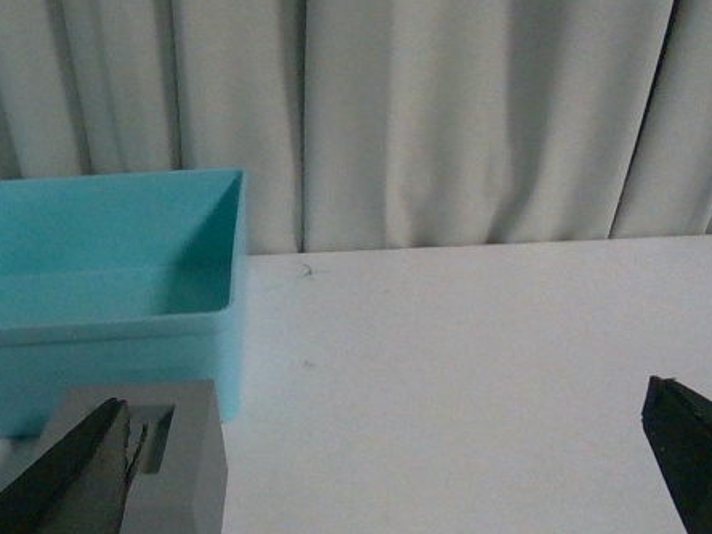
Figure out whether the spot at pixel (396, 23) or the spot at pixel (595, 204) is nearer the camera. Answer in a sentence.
Pretty sure it's the spot at pixel (396, 23).
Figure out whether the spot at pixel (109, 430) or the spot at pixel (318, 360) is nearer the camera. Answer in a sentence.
Pretty sure it's the spot at pixel (109, 430).
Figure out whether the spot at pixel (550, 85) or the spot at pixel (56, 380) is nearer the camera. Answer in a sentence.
Pretty sure it's the spot at pixel (56, 380).
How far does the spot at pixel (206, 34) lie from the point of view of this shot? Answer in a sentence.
The depth is 52.5 cm.
